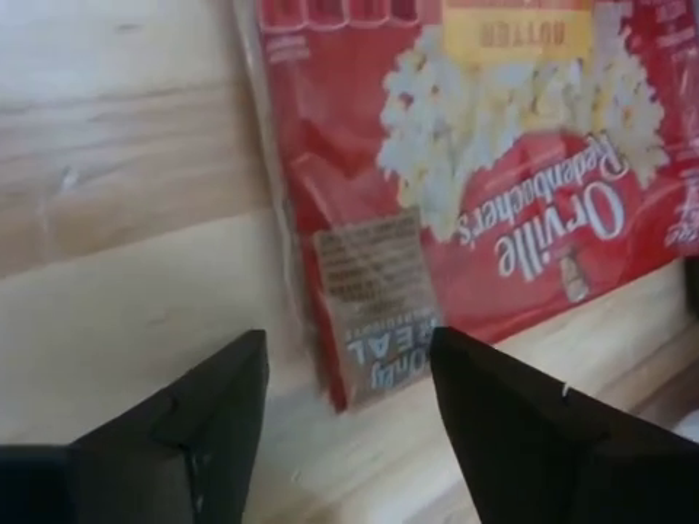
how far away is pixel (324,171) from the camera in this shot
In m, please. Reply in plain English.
It's roughly 0.106 meters from the lens.

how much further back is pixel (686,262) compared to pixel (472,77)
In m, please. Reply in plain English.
Just about 0.100 meters.

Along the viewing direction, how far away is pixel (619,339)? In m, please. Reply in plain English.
It's about 0.203 meters away.

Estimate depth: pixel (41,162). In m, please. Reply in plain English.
0.086 meters or so.

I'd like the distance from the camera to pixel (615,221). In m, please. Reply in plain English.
Pixel (615,221) sits about 0.152 meters away.

